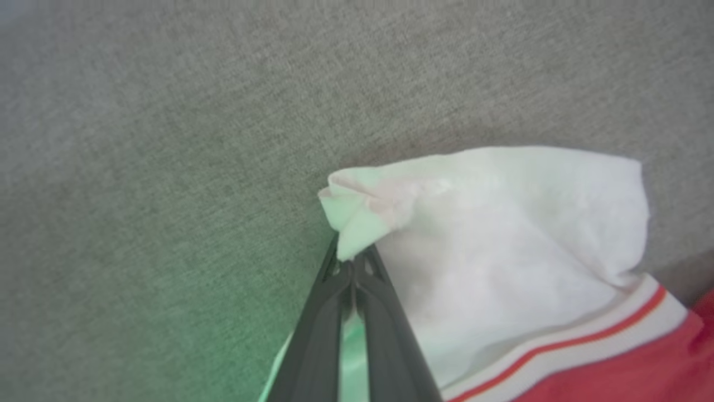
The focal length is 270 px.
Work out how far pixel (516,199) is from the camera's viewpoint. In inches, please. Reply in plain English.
Pixel (516,199) appears at a camera distance of 3.5 inches.
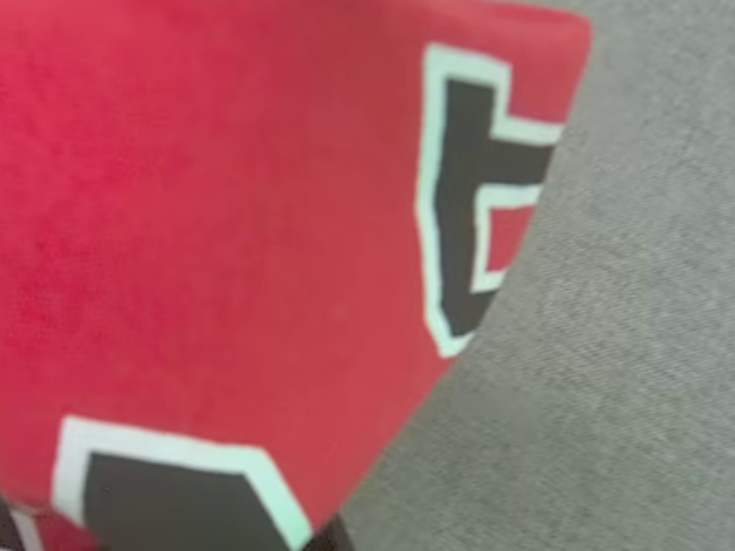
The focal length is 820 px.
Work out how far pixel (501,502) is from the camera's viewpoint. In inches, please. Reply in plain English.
Pixel (501,502) appears at a camera distance of 7.6 inches.
